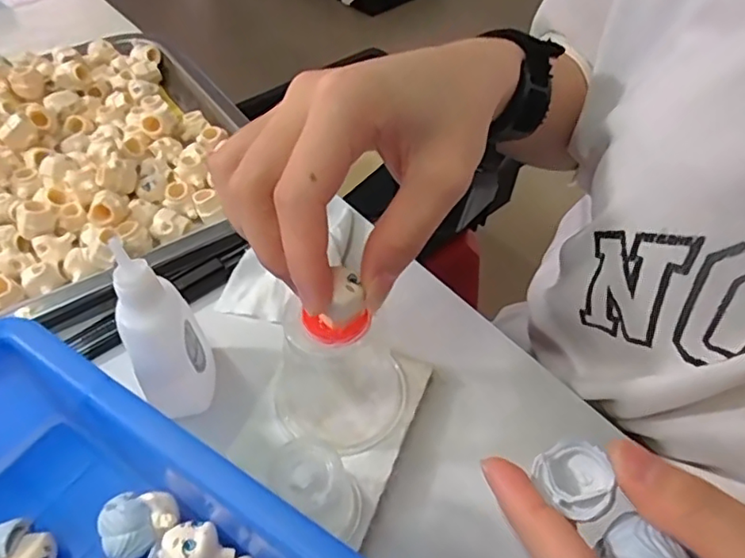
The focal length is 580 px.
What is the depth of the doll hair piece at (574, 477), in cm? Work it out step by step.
Opposite edges: (532, 480), (616, 480)
Real size ≈ 2.6 cm
Size in the image = 616 - 532 = 84 px
Depth = focal length · real size / size in the image = 580 · 2.6 / 84 = 18.0 cm
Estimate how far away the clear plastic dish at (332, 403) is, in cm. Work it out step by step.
Opposite edges: (274, 396), (405, 396)
Real size ≈ 6.1 cm
Size in the image = 405 - 274 = 131 px
Depth = focal length · real size / size in the image = 580 · 6.1 / 131 = 27.0 cm
